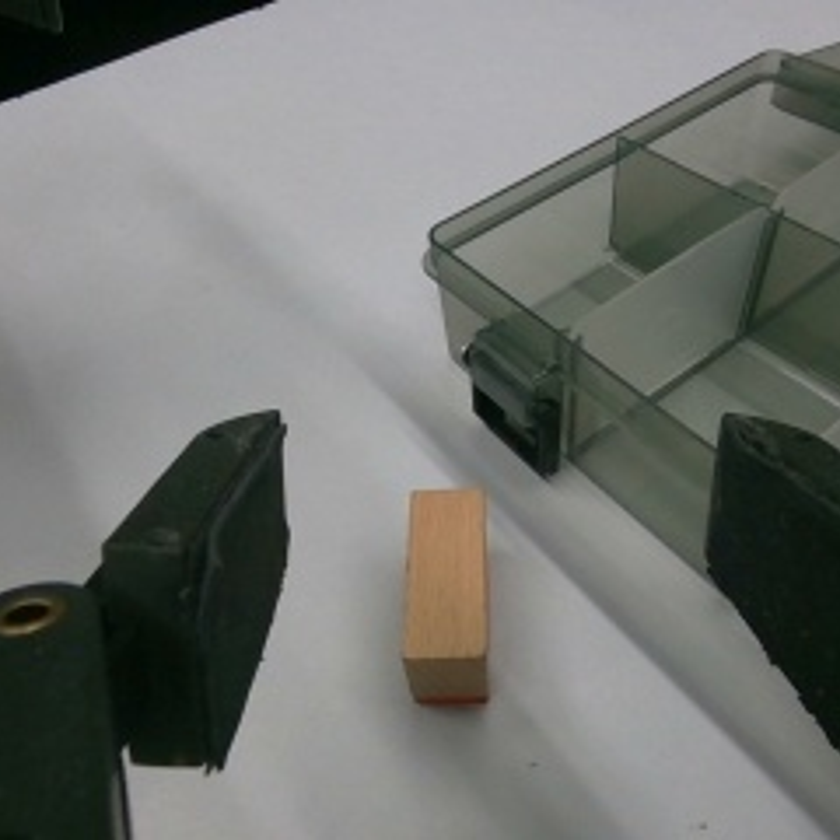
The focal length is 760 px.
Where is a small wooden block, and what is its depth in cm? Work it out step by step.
Position in the image: (446, 593)
Endpoints: (446, 491), (446, 705)
Size in pixels = 705 - 491 = 214 px
Real size ≈ 4.1 cm
Depth = focal length × real size / size in pixels = 760 × 4.1 / 214 = 14.6 cm
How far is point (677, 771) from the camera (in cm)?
13.7
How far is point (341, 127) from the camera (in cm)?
30.2
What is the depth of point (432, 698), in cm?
14.6
